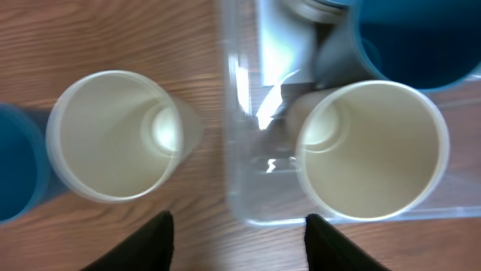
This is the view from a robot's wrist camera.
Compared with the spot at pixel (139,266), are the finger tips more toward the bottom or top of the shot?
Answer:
top
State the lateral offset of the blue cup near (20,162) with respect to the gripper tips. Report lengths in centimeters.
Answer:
left: 21.8 centimeters
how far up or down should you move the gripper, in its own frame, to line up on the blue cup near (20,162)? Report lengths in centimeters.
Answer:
down: 5.6 centimeters
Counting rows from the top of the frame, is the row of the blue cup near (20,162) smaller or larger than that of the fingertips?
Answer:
smaller
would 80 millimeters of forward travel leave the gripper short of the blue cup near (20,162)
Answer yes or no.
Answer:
yes
